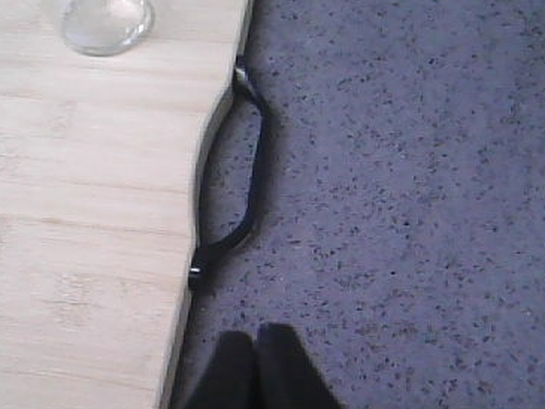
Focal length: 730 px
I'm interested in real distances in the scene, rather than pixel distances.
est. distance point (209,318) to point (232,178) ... 6.5cm
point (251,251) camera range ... 30.3cm
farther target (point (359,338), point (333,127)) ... Point (333,127)
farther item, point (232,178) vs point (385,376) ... Point (232,178)
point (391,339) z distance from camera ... 28.2cm
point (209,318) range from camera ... 29.0cm
